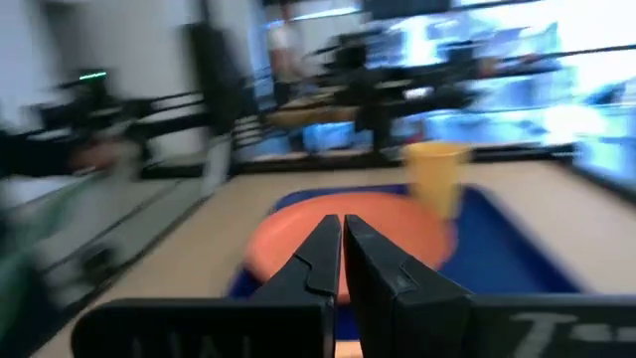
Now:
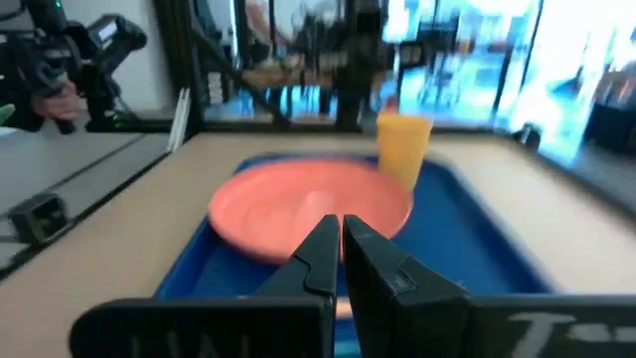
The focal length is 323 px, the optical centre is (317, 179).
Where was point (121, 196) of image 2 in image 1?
[167, 240]
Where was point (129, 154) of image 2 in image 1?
[173, 200]
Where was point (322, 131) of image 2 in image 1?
[357, 167]
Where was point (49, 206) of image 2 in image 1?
[103, 253]
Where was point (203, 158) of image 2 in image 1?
[240, 199]
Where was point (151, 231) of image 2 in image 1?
[195, 273]
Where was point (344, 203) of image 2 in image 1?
hidden
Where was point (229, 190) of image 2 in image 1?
[266, 229]
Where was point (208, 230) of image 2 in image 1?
[248, 270]
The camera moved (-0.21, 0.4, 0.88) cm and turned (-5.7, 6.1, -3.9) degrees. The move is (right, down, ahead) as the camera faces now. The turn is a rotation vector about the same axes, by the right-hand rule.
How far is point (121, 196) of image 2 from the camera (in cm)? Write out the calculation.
Match in image 1: (167, 240)
Lens distortion: small
Without the rotation = (167, 240) rotated by (5.7, -6.1, 3.9) degrees = (122, 198)
Disparity in y = 198 - 196 = 2 px, too small to triangulate
Depth ≈ 51.6 cm
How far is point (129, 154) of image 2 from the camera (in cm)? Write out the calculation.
Match in image 1: (173, 200)
Lens distortion: small
Without the rotation = (173, 200) rotated by (5.7, -6.1, 3.9) degrees = (129, 156)
Disparity in y = 156 - 154 = 2 px, too small to triangulate
Depth ≈ 68.8 cm
